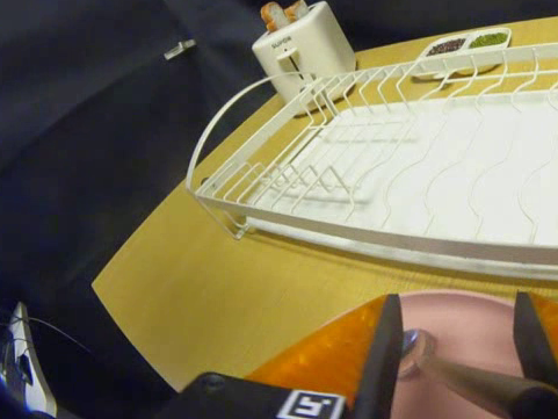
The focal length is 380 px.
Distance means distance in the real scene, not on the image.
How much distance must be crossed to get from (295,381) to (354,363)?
20mm

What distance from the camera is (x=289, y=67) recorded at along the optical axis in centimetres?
54.8

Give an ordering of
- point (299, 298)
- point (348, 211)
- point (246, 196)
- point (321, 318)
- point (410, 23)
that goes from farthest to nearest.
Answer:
point (410, 23) > point (246, 196) > point (348, 211) > point (299, 298) > point (321, 318)

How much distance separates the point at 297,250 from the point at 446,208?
0.150 m

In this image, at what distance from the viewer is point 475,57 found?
29.8cm

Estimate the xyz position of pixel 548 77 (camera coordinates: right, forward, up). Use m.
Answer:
(0.289, 0.316, 0.168)

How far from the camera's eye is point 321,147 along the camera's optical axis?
1.573ft

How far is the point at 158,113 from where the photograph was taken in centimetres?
97.1

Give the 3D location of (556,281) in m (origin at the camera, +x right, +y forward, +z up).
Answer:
(0.161, 0.185, -0.059)

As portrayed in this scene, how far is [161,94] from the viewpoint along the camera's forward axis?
3.158 ft

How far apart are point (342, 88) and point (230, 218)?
0.833 feet

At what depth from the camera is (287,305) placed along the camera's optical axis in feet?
1.051

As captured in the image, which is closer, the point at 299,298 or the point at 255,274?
the point at 299,298

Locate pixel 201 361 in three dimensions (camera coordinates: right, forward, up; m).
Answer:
(-0.091, 0.332, -0.162)

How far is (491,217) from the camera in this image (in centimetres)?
24.6

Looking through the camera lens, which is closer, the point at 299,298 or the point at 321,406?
the point at 321,406

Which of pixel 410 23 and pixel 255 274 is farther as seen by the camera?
pixel 410 23

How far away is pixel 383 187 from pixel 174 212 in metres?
0.403

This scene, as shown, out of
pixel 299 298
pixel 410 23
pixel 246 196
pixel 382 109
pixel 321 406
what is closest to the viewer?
pixel 321 406

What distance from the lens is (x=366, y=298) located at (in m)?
0.274

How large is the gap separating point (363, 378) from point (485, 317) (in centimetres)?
13.2

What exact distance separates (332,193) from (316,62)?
0.879ft

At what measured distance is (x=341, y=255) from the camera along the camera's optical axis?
325mm
